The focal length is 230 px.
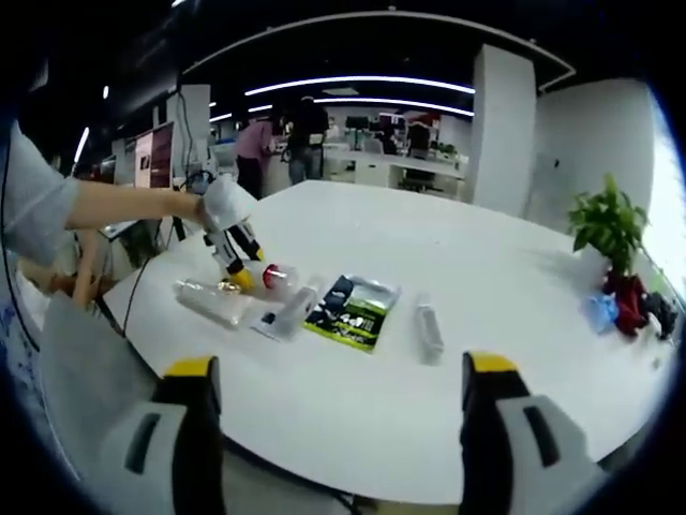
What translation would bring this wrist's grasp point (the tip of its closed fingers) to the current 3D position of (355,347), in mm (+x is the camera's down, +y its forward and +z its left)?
(71, 169, -9)

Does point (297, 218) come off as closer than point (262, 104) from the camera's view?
Yes

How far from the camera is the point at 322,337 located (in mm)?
312

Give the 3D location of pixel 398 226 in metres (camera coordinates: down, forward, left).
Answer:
(-0.090, 0.673, -0.175)

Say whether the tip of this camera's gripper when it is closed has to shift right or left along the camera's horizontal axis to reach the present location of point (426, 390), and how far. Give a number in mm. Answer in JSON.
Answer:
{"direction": "right", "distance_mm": 96}

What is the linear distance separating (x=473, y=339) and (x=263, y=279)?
1.200ft

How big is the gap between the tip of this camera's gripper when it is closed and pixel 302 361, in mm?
180

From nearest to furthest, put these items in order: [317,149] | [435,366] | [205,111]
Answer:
[435,366]
[317,149]
[205,111]

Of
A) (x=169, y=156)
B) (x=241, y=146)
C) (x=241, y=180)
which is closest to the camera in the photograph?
(x=169, y=156)

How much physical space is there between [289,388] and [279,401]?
0.074 feet

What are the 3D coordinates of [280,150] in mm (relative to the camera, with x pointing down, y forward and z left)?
(-1361, 2605, 784)

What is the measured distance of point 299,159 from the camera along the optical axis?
7.624 ft

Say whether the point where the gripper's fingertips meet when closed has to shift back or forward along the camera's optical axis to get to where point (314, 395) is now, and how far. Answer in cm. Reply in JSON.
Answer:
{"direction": "forward", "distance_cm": 10.3}

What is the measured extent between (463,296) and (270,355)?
1.182 feet

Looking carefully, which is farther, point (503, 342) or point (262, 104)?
point (262, 104)

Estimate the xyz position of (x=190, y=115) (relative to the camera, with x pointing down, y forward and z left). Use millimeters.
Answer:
(-2740, 2990, 2932)

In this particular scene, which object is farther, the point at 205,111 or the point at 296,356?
the point at 205,111

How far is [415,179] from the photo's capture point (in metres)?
3.062

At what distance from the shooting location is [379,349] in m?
0.294

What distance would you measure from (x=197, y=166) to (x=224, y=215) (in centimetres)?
374.4

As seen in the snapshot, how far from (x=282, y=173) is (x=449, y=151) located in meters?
3.602

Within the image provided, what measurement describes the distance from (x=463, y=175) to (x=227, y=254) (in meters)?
2.645

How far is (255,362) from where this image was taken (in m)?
0.265

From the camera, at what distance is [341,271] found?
45.8cm

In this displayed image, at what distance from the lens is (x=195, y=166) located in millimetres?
2954

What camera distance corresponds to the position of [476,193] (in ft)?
7.322

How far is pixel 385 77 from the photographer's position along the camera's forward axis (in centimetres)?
335.6
